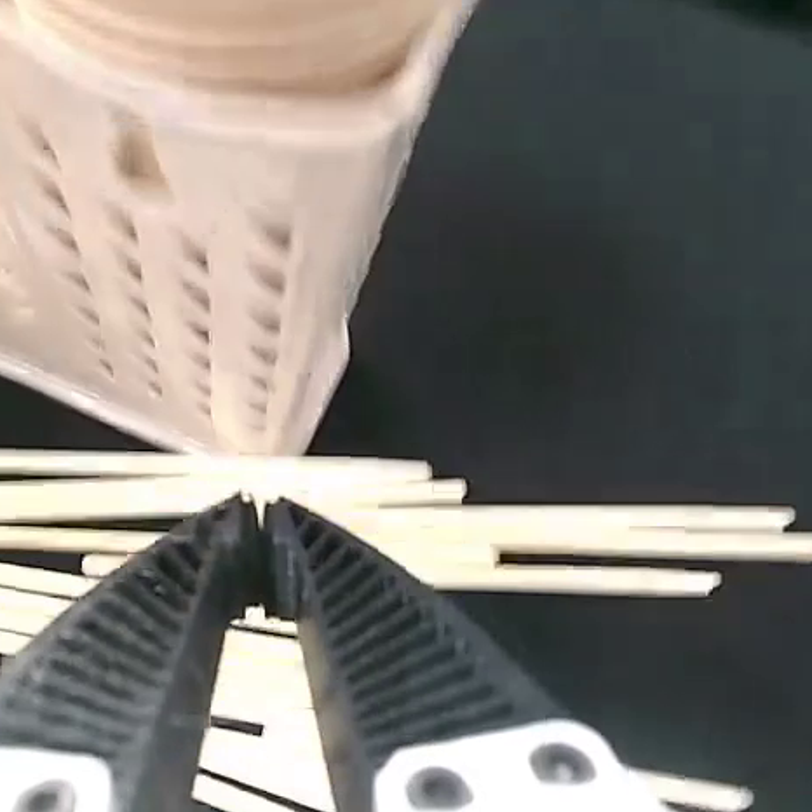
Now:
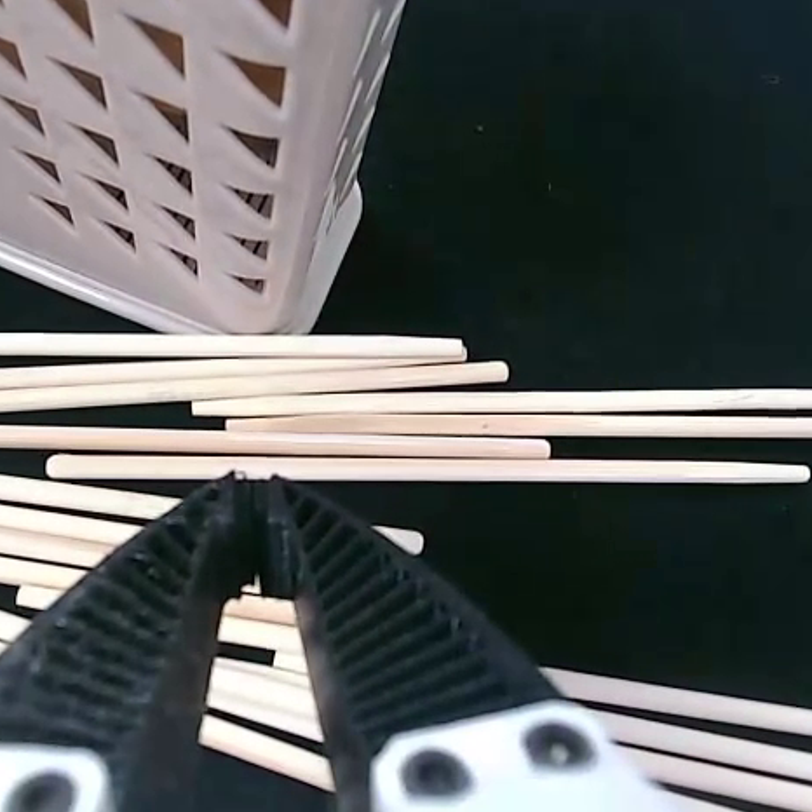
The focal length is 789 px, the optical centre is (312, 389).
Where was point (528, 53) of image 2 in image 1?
[494, 210]
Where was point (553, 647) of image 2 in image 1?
hidden
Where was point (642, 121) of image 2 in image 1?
[588, 271]
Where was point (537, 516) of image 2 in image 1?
[485, 616]
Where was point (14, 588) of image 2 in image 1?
hidden
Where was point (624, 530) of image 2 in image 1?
[557, 630]
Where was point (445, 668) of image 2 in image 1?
on the gripper
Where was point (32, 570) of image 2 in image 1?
hidden
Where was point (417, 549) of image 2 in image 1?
hidden
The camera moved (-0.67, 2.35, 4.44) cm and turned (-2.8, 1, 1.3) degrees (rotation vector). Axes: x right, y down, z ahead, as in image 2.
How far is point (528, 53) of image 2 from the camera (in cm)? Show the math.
Same point in image 1: (494, 210)
Lens distortion: small
Without the rotation = (494, 210) rotated by (2.8, -1, -1.3) degrees = (477, 166)
Disparity in y = 166 - 53 = 113 px
Pixels from centre = 166 - 389 = -223 px
Depth = (focal length * move down - pixels from centre * move ahead) / disparity = (789 * 2.35 - (-223) * 4.44) / 113 = (1854.15 - (-990.12)) / 113 = 2844.27 / 113 = 25.2 cm
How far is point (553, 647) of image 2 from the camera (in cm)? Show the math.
Same point in image 1: hidden, so can't triangulate
Depth ~ 18.5 cm
